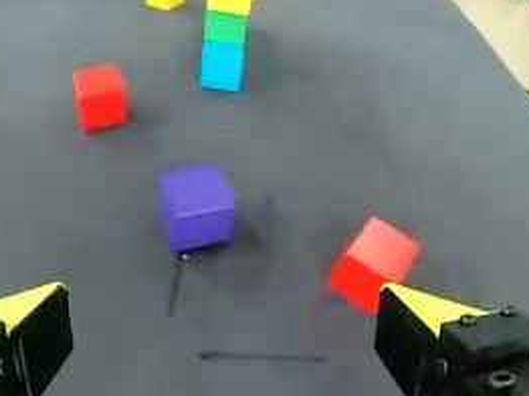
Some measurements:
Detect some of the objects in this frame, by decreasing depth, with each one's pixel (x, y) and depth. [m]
- blue cube: [223, 65], 0.312 m
- green cube: [221, 27], 0.299 m
- red cube: [99, 91], 0.257 m
- purple cube: [196, 203], 0.197 m
- red cube: [380, 255], 0.183 m

